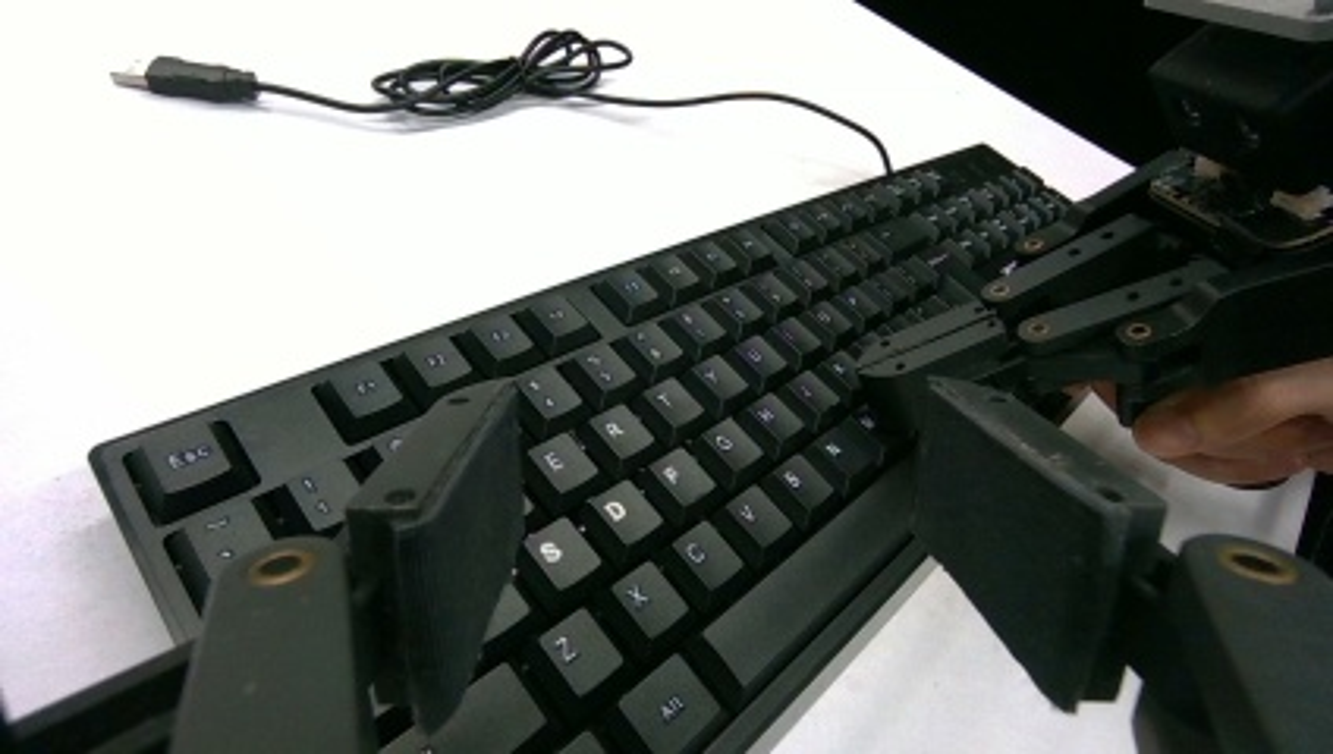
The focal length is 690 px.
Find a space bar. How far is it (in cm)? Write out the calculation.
Pixel: (762, 633)
Opposite edges: (793, 560), (842, 609)
Span in pixels = sqrt((842 - 793)**2 + (609 - 560)**2) = 69 px
True span ~ 1.6 cm
Depth = focal length * true span / span in pixels = 690 * 1.6 / 69 = 16.0 cm
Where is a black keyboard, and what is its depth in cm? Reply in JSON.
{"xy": [718, 548], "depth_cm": 16.2}
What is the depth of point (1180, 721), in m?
0.061
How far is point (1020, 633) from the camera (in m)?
0.080
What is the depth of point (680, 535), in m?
0.167
